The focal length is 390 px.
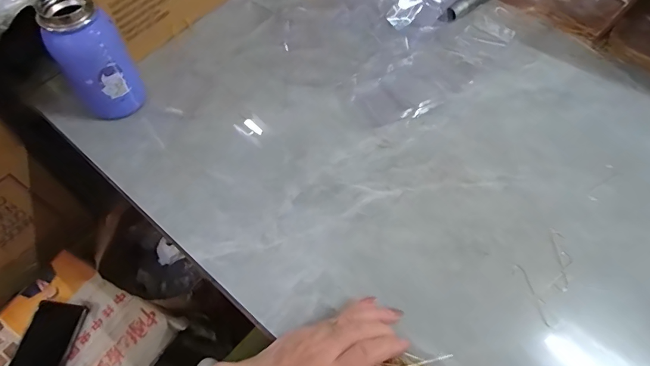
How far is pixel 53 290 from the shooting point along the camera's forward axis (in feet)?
2.134

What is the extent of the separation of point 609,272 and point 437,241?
0.564 feet

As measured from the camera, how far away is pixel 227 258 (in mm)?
404

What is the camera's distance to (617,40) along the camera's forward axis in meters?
0.586

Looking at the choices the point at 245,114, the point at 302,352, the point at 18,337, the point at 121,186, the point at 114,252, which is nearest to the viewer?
the point at 302,352

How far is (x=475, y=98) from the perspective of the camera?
52.0 centimetres

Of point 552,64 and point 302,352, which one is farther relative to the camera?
point 552,64

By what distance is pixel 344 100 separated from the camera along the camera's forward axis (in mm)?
517

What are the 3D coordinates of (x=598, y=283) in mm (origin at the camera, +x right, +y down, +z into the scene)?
(271, 99, 398)

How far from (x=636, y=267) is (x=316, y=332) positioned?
0.331m

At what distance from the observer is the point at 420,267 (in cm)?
40.1

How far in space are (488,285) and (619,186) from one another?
0.206 m

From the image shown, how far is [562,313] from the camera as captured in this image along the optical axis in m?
0.389

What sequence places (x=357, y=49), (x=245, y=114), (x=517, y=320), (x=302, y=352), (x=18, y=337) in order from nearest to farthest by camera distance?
(x=302, y=352)
(x=517, y=320)
(x=245, y=114)
(x=357, y=49)
(x=18, y=337)

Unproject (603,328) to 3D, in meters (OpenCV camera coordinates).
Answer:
(0.262, 0.137, 0.379)

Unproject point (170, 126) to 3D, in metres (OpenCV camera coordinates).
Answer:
(-0.196, -0.072, 0.491)

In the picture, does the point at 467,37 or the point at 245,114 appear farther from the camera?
the point at 467,37

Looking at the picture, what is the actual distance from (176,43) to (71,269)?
0.431 meters

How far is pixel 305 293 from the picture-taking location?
1.276ft

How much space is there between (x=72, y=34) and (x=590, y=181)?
582mm

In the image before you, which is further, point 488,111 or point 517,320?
point 488,111

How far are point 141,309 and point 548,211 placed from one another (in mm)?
608

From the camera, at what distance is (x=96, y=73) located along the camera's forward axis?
16.87 inches
